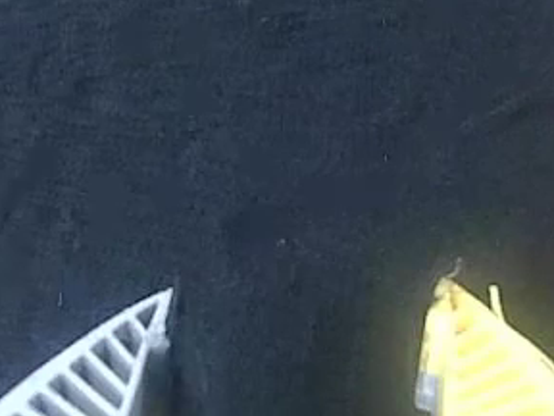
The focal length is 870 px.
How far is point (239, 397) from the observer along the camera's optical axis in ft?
0.593

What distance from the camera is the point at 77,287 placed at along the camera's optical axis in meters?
0.193

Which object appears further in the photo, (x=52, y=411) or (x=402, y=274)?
(x=402, y=274)

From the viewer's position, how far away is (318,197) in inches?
7.94

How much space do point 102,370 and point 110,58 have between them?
0.406ft

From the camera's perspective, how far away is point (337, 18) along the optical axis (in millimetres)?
225

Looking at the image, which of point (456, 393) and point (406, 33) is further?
point (406, 33)

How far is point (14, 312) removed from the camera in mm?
191

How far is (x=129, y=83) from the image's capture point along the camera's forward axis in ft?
0.715

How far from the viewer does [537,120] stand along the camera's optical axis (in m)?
0.209

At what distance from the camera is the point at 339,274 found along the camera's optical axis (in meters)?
0.193

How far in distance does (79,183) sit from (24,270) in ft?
0.079

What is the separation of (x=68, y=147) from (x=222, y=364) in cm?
6.6

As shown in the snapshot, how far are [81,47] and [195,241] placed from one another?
0.063 metres

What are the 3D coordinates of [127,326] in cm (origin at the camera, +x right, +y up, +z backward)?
(-2.2, -1.7, -12.6)

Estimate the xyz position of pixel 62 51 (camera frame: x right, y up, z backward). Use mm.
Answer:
(-54, 40, -223)

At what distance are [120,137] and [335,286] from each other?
64mm

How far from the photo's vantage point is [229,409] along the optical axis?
18.0 cm

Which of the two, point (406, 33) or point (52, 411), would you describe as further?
point (406, 33)

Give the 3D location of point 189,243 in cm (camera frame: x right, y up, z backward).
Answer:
(-2.0, -0.8, -19.7)

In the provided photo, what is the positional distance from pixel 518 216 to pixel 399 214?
0.089ft
